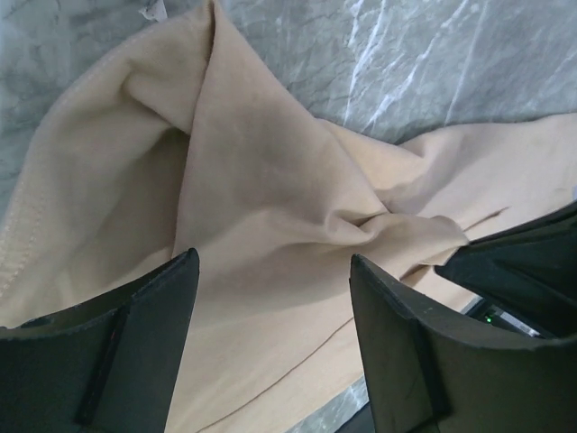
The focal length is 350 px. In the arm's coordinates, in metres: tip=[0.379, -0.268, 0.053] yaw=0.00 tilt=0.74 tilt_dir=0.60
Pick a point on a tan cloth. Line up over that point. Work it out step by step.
Tan cloth: at (177, 148)
Spot straight below the gripper: (243, 235)
Gap right in the image ≈ -0.023 m
Gap up in the image ≈ 0.045 m
Image right, in the arm's axes = (cos(yaw), sin(yaw)) = (cos(0.00), sin(0.00)) = (1.000, 0.000)
Image up, in the arm's axes = (-sin(yaw), cos(yaw)) = (0.000, 1.000)
Move = gap right × image right + gap up × image up = -0.023 × (1.000, 0.000) + 0.045 × (0.000, 1.000) = (-0.023, 0.045) m
Goal = tip + move = (0.379, -0.268) + (-0.023, 0.045) = (0.356, -0.223) m
Distance to move = √((-0.023)² + 0.045²) = 0.051 m
Lined up before moving (within 0.02 m)? 0.051 ≥ 0.02, so no
